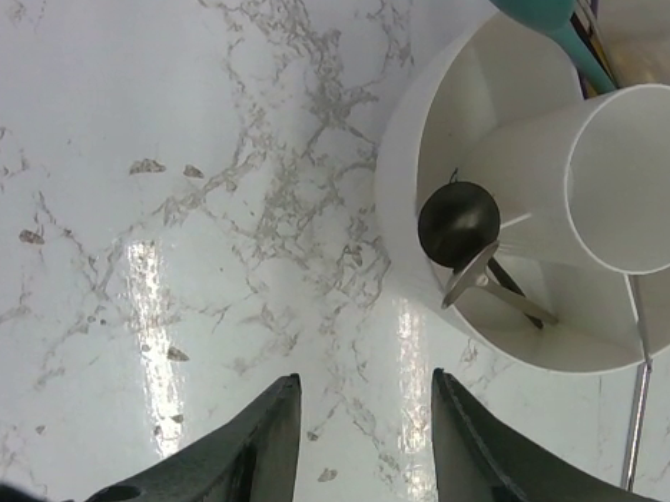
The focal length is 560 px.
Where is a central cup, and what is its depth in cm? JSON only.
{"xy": [609, 180], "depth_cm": 24.6}
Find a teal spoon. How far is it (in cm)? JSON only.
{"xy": [539, 0], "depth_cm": 15.1}
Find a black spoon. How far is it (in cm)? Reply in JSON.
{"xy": [458, 216], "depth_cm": 19.4}
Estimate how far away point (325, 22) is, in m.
0.267
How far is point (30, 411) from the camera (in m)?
0.272
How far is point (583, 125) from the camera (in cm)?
17.7
